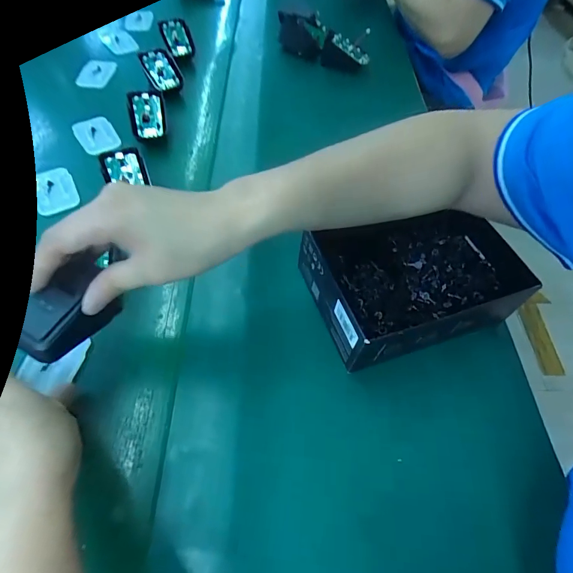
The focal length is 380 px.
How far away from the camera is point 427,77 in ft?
2.492

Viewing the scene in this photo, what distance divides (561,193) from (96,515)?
360 millimetres

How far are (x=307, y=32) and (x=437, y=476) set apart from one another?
0.654 meters

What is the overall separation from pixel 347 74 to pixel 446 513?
23.89 inches

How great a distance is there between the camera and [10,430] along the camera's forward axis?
206 mm

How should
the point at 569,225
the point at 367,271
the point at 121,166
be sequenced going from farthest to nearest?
the point at 121,166, the point at 367,271, the point at 569,225

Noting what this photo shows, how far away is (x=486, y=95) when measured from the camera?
34.27 inches

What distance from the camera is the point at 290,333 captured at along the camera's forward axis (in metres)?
0.359

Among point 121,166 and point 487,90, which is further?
point 487,90

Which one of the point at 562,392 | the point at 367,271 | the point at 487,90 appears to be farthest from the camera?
the point at 562,392

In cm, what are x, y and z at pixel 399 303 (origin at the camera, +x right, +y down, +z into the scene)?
(10.2, 1.5, 34.2)

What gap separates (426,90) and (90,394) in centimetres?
81.6

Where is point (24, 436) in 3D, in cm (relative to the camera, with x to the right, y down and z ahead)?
(-14.1, 8.0, 20.3)

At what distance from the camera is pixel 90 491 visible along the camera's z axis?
266 millimetres

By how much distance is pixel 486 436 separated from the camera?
1.056 feet

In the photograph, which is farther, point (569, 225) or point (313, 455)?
point (313, 455)

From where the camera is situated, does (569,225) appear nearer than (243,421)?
Yes

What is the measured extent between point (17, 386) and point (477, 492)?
338 millimetres

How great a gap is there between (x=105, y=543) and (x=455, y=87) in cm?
93.7

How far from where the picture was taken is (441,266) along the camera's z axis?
1.225 ft

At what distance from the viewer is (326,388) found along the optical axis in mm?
342

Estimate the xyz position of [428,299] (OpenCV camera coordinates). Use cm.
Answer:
(12.8, 1.2, 34.0)

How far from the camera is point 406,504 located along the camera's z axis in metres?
0.291
